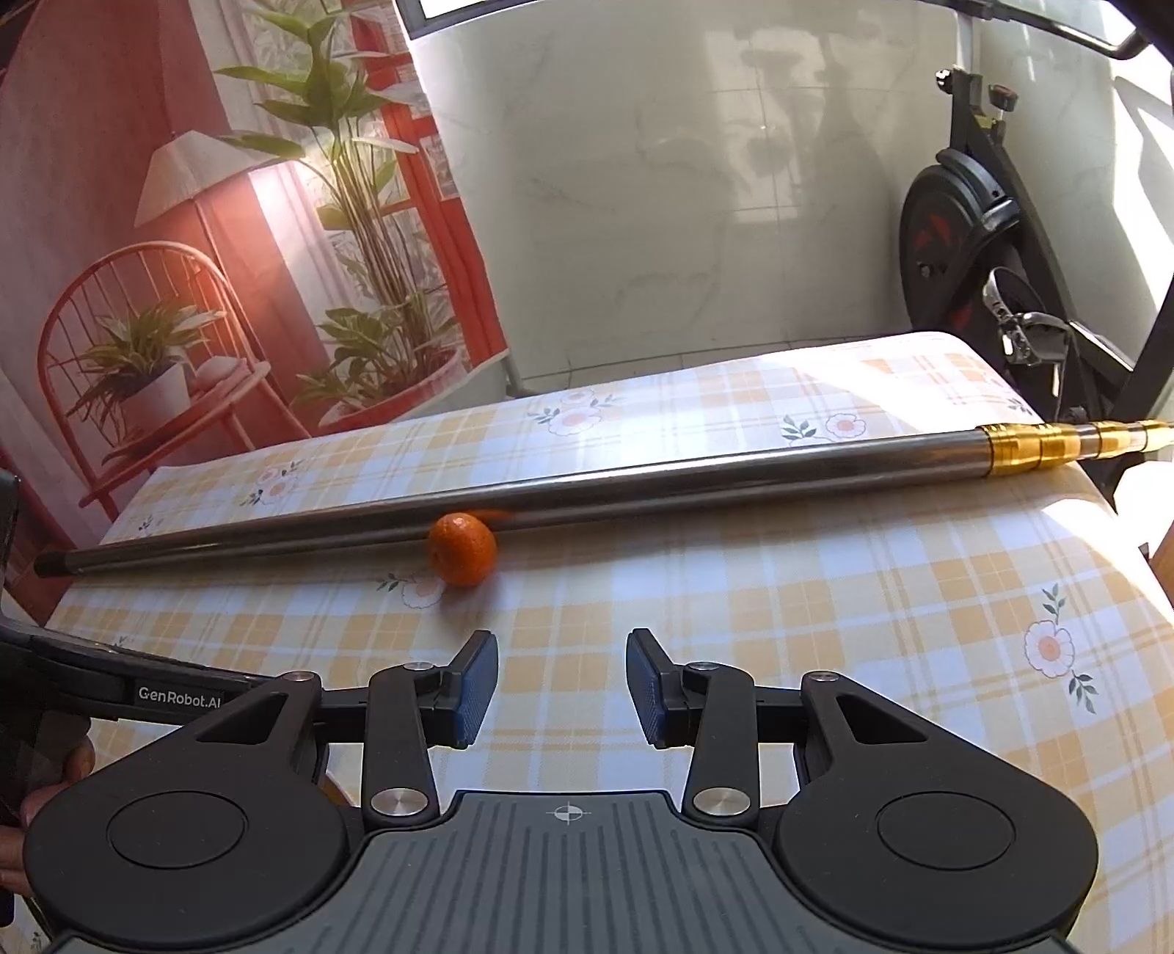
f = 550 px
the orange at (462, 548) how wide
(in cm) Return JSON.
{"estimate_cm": 3.7}

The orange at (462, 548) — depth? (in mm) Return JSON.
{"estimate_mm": 282}

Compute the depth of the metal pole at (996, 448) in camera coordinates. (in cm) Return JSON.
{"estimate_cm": 23.5}

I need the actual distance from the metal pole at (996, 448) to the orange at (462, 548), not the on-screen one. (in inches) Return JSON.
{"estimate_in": 11.9}

